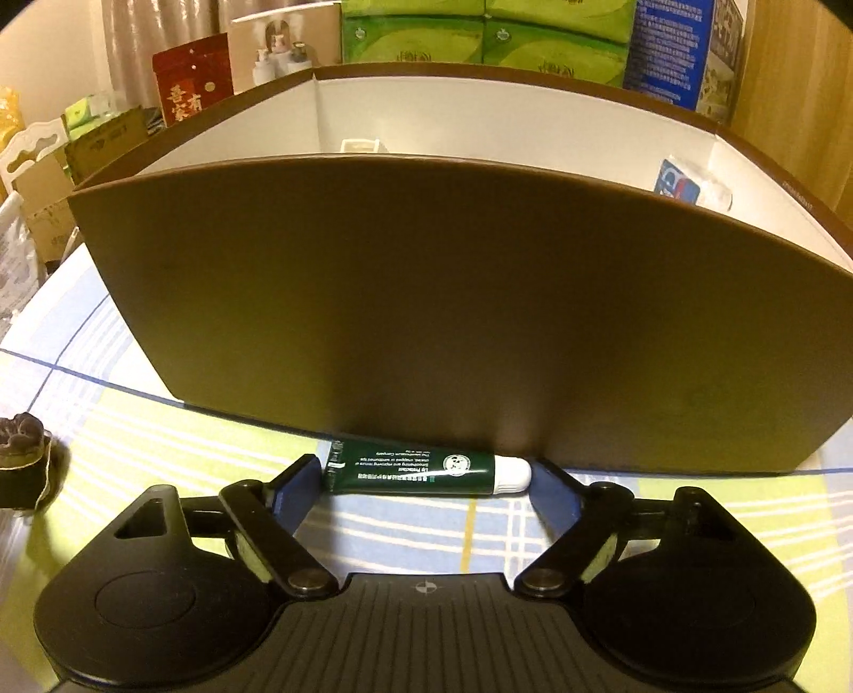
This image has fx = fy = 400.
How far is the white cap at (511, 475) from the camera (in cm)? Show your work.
Actual size ≈ 1.4 cm
Opposite edges: (511, 493), (513, 457)
Apparent size = √((513 − 511)² + (493 − 457)²) = 36 px
Distance from the camera = focal length × actual size / apparent size = 400 × 1.4 / 36 = 15.6 cm
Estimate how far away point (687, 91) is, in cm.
24.1
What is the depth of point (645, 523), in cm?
8.4
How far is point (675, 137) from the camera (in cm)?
23.2
